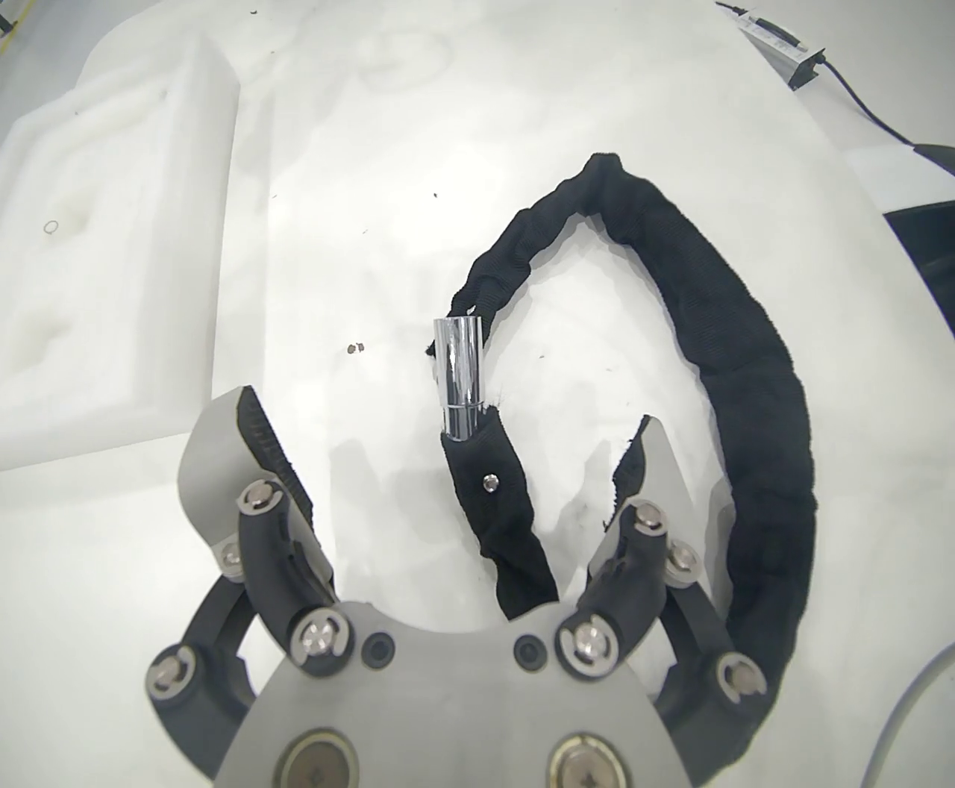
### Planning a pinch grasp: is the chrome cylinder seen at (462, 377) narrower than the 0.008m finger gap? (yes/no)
No

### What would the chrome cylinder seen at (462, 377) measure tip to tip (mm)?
Approximately 48mm

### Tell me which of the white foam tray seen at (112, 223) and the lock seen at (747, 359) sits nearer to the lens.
The lock

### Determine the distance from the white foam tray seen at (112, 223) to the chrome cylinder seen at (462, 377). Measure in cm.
Approximately 24.2cm

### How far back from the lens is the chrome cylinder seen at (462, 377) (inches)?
Approximately 5.4in

